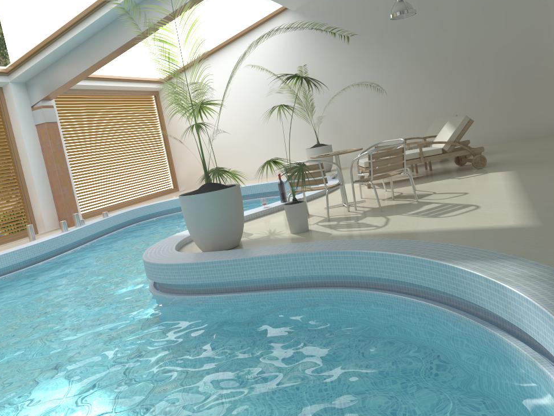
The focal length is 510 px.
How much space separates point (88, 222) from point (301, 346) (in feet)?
26.3

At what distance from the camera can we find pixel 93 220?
34.1 ft

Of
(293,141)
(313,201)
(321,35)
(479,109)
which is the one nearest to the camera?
(313,201)

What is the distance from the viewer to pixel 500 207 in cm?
496

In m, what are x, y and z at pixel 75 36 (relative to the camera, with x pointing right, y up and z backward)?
(-3.68, 3.13, -9.24)

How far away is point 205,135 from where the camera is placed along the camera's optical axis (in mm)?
14645

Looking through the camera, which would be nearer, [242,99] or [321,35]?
[321,35]

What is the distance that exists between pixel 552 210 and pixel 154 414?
146 inches

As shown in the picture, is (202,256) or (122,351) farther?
(202,256)

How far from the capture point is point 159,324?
4153mm

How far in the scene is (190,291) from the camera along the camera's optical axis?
16.0 feet

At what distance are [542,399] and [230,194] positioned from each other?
352 centimetres

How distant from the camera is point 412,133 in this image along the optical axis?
12.5 metres

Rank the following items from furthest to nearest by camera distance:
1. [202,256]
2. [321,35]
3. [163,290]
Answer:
[321,35] → [163,290] → [202,256]

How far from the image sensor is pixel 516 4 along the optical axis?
1117cm

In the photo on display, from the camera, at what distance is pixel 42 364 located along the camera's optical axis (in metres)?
3.75

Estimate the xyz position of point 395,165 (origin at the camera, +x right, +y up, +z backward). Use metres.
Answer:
(1.42, 0.51, -6.06)

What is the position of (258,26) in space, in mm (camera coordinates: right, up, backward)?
(-493, 4806, -13423)

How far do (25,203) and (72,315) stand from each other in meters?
6.31

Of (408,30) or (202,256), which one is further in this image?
(408,30)

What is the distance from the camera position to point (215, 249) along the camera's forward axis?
5264mm

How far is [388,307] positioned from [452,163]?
657 cm

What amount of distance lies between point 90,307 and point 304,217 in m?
2.38
